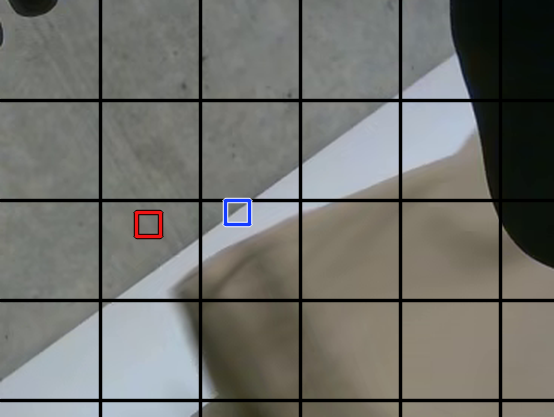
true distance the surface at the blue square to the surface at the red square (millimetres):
106
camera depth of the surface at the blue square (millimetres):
684
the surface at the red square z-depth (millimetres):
636
